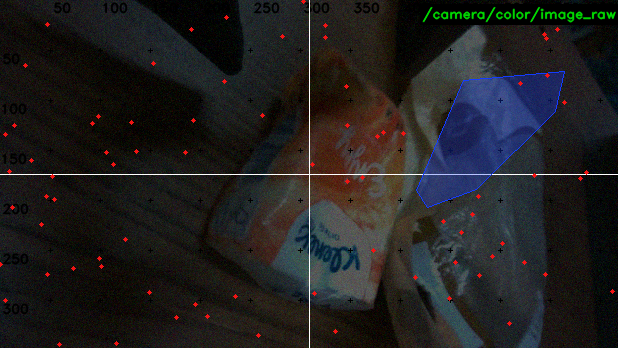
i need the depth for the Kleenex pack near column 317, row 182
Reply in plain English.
The distance from the camera to the Kleenex pack near column 317, row 182 is 3.7 inches.
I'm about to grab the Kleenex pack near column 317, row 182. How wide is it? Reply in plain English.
The true width of the Kleenex pack near column 317, row 182 is 2.1 inches.
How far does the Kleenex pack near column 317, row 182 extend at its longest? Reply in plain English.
Measured end to end, the Kleenex pack near column 317, row 182 is approximately 3.0 inches.
